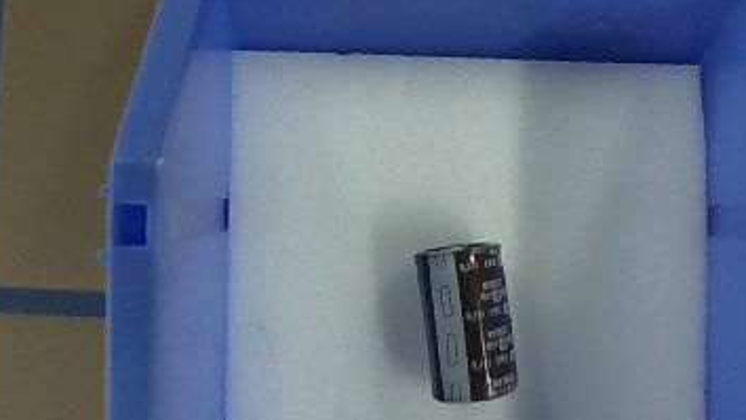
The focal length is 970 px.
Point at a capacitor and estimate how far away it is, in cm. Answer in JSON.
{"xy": [462, 281], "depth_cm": 33.1}
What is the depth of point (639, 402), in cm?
36.6
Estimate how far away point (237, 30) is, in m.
0.348
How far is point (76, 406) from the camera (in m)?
0.369
